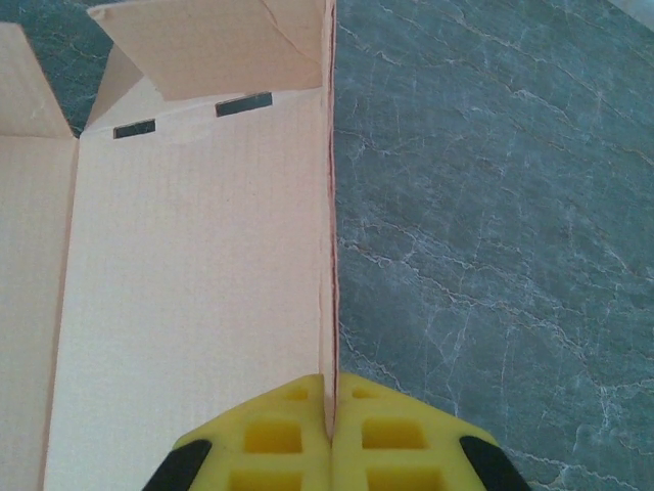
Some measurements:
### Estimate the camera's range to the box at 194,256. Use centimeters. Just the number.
13.5

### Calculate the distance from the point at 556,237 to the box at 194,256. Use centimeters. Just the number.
19.1

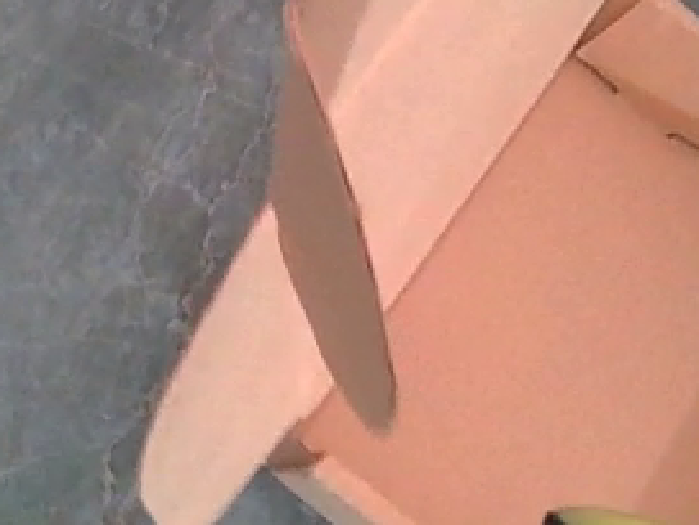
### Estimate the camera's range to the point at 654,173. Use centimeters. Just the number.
29.6

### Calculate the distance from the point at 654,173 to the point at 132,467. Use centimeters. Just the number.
16.4

